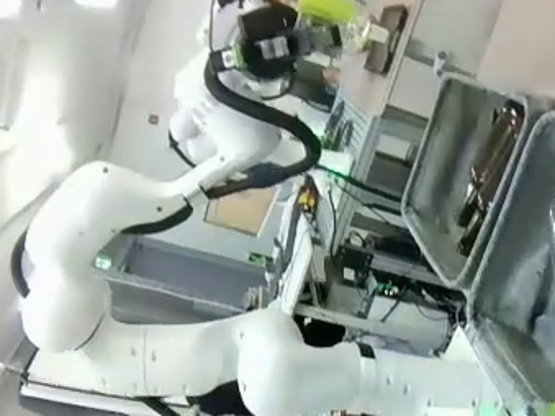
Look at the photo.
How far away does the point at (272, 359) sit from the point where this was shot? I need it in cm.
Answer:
80.0
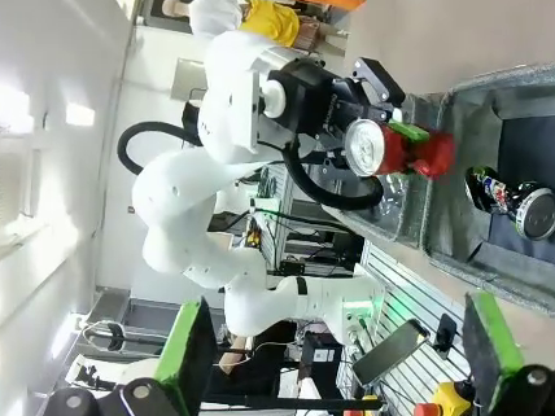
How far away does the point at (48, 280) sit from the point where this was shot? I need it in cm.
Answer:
395.0
